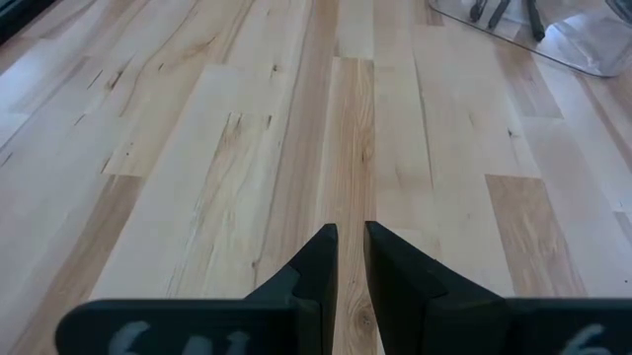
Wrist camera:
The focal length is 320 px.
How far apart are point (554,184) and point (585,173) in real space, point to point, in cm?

roughly 3.3cm

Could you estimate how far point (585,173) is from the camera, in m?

It's about 0.261m away.

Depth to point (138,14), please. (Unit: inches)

The depth is 15.4in.

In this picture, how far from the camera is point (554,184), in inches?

Close to 10.0in.

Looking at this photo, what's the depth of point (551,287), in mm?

Maybe 205mm.

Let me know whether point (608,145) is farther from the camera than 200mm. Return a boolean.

true

